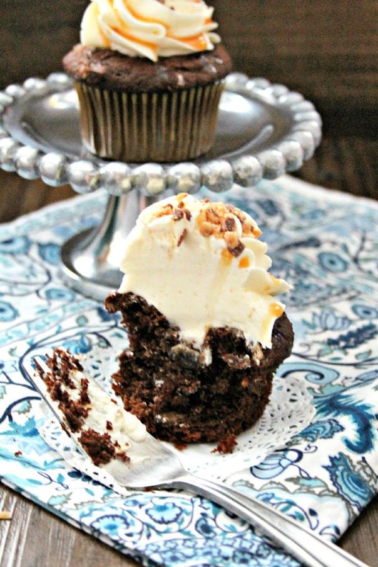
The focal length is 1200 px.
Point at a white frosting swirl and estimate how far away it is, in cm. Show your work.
Pixel: (203, 269)
Endpoints: (137, 223), (276, 318)
Apparent size = √((276 − 137)² + (318 − 223)²) = 168 px
Physical size ≈ 6.2 cm
Distance from the camera = focal length × physical size / apparent size = 1200 × 6.2 / 168 = 44.3 cm
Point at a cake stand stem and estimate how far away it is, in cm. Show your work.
Pixel: (102, 247)
Endpoints: (75, 289), (137, 191)
Apparent size = √((137 − 75)² + (289 − 191)²) = 116 px
Physical size ≈ 5.7 cm
Distance from the camera = focal length × physical size / apparent size = 1200 × 5.7 / 116 = 59.0 cm
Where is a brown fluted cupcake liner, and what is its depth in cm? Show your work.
Pixel: (148, 123)
Endpoints: (80, 124), (215, 121)
Apparent size = √((215 − 80)² + (124 − 121)²) = 135 px
Physical size ≈ 6.2 cm
Distance from the camera = focal length × physical size / apparent size = 1200 × 6.2 / 135 = 55.1 cm
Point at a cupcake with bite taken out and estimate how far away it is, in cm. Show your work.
Pixel: (198, 322)
Endpoints: (192, 196), (203, 441)
Apparent size = √((203 − 192)² + (441 − 196)²) = 245 px
Physical size ≈ 9.2 cm
Distance from the camera = focal length × physical size / apparent size = 1200 × 9.2 / 245 = 45.1 cm
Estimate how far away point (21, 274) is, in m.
0.573
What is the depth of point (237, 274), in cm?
43.9
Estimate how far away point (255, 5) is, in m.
0.791
